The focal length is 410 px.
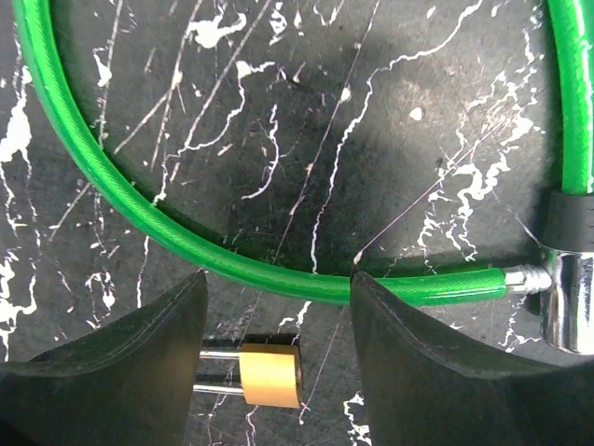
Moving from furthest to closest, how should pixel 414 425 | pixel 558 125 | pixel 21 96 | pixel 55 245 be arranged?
pixel 55 245, pixel 21 96, pixel 558 125, pixel 414 425

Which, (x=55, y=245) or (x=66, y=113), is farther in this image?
(x=55, y=245)

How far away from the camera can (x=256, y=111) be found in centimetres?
15.7

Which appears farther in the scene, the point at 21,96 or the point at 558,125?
the point at 21,96

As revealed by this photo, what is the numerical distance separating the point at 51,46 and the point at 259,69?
0.081 meters

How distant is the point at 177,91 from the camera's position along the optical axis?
15.8cm

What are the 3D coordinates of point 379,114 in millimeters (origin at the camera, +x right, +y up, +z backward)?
(30, 40, -151)

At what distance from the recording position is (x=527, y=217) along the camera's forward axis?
15.7cm

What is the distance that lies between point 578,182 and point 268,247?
0.117 m

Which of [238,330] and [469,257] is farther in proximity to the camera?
[238,330]

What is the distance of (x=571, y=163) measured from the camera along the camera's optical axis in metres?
0.141

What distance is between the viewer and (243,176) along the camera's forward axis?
0.165 metres

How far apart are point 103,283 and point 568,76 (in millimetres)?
206

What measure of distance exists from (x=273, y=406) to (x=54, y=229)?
13.3 centimetres

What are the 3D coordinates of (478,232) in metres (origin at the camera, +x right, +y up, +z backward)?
(0.071, -0.004, -0.161)

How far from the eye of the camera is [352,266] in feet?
0.564

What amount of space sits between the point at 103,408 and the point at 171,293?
5.5 cm

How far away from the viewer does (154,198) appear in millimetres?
173

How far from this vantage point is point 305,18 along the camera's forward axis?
0.144 m

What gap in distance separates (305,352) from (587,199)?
12.7 cm

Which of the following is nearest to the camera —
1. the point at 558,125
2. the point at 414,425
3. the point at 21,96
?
the point at 414,425

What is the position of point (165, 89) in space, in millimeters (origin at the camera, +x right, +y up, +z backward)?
(-52, 53, -158)

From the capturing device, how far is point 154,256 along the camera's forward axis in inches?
7.19
